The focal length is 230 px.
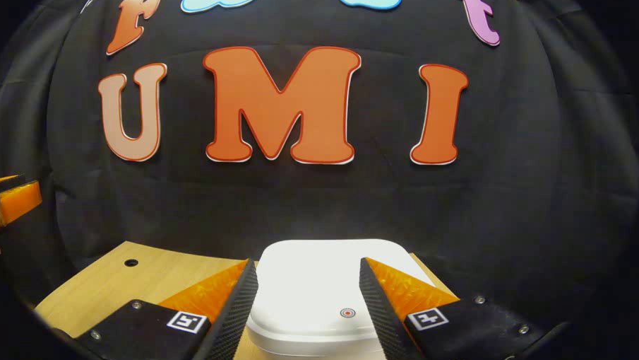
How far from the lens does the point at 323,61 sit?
44.7cm

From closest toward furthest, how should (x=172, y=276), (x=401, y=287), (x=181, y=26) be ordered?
(x=401, y=287) < (x=181, y=26) < (x=172, y=276)

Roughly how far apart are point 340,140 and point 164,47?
55.3cm

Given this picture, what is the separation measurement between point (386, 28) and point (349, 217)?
1.895 feet

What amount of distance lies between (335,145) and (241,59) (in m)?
0.32

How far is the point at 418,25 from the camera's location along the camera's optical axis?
418mm

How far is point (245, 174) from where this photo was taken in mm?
546

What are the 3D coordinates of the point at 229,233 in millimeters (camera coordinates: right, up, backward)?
(-264, -183, -620)

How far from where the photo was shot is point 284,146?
20.52 inches

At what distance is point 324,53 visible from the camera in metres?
0.44

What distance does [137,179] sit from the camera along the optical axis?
0.53 m

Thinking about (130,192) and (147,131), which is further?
(130,192)

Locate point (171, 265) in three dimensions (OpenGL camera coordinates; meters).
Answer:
(-0.482, -0.335, -0.581)

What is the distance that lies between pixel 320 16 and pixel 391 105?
0.31 m

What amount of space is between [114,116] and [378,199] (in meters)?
0.84

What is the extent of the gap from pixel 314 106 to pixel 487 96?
20.82 inches

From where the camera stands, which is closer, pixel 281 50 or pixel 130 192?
pixel 281 50

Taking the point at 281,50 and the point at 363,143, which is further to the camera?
the point at 363,143

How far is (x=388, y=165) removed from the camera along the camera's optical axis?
56.3cm

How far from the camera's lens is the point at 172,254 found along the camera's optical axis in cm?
63.8

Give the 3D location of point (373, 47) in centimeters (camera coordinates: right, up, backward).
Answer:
(13.7, 35.3, -44.2)

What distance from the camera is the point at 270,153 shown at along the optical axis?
0.53 metres

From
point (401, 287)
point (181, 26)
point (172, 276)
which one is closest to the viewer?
point (401, 287)
